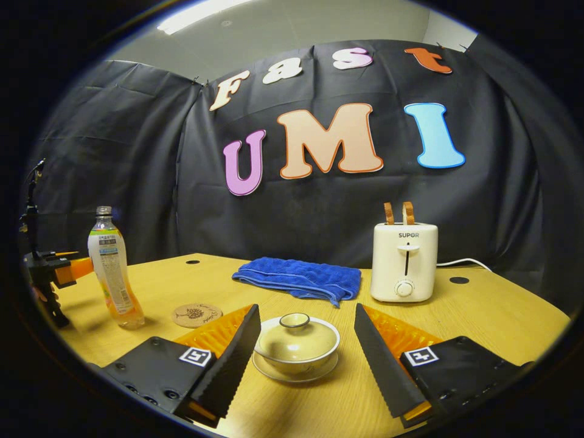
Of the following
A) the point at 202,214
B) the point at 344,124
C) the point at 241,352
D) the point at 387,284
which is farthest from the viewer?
the point at 202,214

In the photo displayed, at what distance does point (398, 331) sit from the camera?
8.6 cm

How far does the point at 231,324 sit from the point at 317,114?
30.72 inches

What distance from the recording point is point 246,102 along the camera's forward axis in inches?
33.46

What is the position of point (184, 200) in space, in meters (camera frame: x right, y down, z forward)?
(-0.583, -0.114, 0.926)

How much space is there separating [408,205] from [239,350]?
1.416 ft

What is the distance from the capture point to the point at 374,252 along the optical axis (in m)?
0.348

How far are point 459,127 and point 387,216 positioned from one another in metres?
0.512

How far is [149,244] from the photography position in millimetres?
815

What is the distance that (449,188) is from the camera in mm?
456

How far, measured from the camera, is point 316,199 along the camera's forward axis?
691mm

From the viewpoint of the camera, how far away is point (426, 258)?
0.276m

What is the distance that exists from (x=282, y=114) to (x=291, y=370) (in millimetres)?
896

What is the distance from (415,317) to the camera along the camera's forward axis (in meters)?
0.240

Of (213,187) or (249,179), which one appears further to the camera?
(213,187)

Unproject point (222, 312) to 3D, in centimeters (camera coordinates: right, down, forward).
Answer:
(-13.2, 19.5, 30.6)

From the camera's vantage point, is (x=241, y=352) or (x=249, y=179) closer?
(x=241, y=352)

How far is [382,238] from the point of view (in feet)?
1.072

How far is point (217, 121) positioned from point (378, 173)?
95.6 cm

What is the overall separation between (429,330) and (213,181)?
1.063m

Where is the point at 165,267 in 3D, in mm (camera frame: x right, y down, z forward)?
(-479, 198, 594)

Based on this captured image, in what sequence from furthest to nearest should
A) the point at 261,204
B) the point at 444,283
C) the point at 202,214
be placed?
the point at 202,214, the point at 261,204, the point at 444,283

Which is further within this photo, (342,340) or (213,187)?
(213,187)
